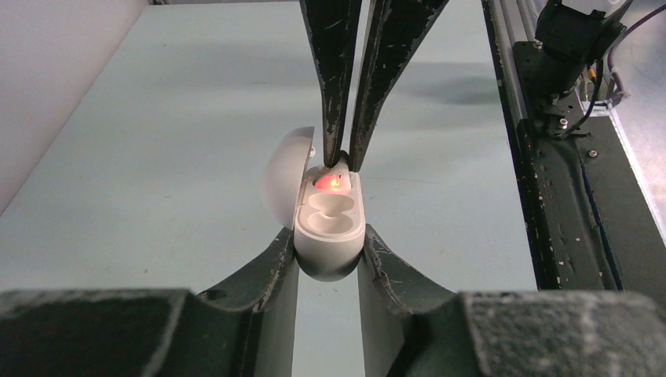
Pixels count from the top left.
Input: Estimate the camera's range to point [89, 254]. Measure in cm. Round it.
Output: 43cm
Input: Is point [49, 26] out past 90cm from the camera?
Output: no
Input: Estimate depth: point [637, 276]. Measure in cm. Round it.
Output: 35cm
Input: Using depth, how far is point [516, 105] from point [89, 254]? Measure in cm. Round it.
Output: 63cm
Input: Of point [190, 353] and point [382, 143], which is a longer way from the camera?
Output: point [382, 143]
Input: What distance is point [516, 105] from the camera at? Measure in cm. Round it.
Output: 50cm
